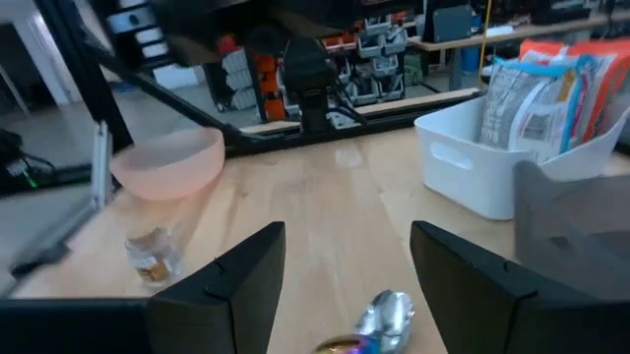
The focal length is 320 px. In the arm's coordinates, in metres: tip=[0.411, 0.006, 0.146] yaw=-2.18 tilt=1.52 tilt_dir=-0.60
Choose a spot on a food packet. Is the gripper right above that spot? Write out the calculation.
Food packet: at (536, 91)
Spot straight below the gripper: below the image
Error right in the image ~ 0.233 m
Error up in the image ~ 0.267 m
Image right, in the arm's axes = (cos(yaw), sin(yaw)) = (cos(-2.18), sin(-2.18)) = (-0.572, -0.820)
Image up, in the arm's axes = (-sin(yaw), cos(yaw)) = (0.820, -0.572)
Move = error right * image right + error up * image up = 0.233 * (-0.572, -0.820) + 0.267 * (0.820, -0.572) = (0.086, -0.344) m
Target = tip + move = (0.411, 0.006) + (0.086, -0.344) = (0.497, -0.338) m
Distance to move = sqrt(0.086**2 + (-0.344)**2) = 0.355 m
Lined up (within 0.02 m)? 0.355 >= 0.02, so no
